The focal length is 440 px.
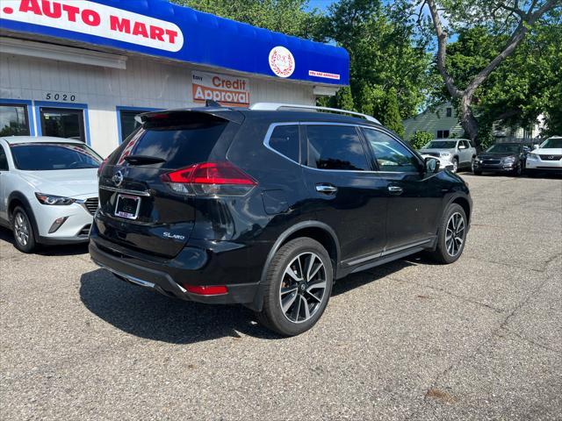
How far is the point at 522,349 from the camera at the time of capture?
3336 mm

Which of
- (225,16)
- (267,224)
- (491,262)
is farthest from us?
(225,16)

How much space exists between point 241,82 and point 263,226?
11.8m

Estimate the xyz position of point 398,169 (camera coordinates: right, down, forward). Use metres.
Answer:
(1.23, -0.43, 4.64)

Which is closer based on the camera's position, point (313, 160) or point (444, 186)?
point (313, 160)

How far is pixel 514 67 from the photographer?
2797 centimetres

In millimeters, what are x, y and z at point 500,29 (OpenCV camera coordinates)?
(14429, -11942, 29062)

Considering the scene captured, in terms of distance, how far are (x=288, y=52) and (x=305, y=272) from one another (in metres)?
11.7

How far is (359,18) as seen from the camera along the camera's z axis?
3578cm

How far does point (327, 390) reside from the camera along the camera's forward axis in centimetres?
279

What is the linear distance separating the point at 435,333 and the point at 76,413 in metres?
2.66

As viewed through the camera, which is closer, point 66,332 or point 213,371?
point 213,371

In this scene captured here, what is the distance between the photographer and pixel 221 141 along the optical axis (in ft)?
10.4

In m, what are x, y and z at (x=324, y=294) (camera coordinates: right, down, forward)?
(0.37, 0.71, 3.74)

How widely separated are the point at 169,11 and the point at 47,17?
2.85 m

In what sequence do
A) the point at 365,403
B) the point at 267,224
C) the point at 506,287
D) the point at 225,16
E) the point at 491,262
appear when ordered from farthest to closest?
1. the point at 225,16
2. the point at 491,262
3. the point at 506,287
4. the point at 267,224
5. the point at 365,403

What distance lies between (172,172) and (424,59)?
31495 mm

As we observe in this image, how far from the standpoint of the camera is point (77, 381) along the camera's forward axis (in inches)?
113

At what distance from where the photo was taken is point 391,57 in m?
32.2

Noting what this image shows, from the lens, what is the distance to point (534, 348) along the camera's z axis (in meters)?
3.35

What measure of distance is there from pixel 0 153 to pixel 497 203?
10.7 meters

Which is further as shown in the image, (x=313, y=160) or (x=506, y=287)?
(x=506, y=287)

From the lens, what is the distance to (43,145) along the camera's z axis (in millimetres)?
7023
